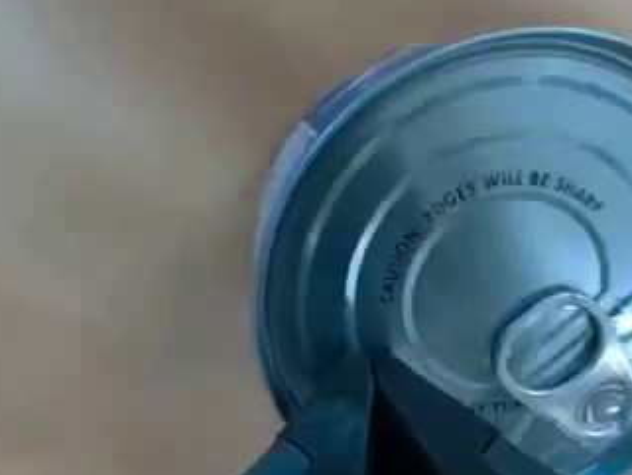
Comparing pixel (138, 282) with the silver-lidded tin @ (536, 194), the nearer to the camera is the silver-lidded tin @ (536, 194).
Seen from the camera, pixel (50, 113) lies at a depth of 4.5 inches.
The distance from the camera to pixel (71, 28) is 4.4 inches.
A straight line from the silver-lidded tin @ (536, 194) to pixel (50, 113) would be 3.4 inches long.
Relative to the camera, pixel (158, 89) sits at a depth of 4.6 inches.
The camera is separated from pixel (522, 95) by 4.0 inches.
